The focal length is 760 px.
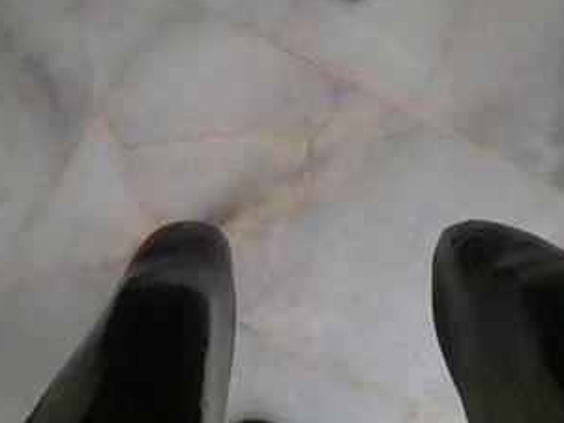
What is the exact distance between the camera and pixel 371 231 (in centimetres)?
68.0

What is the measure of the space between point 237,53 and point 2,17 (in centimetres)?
23.7

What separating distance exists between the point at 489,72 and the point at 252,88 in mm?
220

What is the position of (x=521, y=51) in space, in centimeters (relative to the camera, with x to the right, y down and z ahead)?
(22.0, -14.8, 71.2)

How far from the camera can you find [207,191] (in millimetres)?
688

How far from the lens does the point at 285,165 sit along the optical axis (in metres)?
0.693

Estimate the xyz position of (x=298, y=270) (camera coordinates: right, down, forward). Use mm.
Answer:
(14, 52, 674)

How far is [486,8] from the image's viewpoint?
0.721m

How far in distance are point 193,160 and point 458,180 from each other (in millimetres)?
239

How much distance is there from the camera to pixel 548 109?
700mm

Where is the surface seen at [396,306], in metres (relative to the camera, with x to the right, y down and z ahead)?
(0.098, 0.082, 0.666)

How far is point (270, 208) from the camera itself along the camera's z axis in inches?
26.96

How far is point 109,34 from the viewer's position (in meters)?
0.720

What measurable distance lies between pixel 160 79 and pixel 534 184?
35.4 cm

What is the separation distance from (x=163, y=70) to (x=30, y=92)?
0.130 metres

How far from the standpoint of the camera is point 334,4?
0.724m

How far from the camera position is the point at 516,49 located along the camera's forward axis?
71.2cm

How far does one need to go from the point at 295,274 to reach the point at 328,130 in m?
0.136
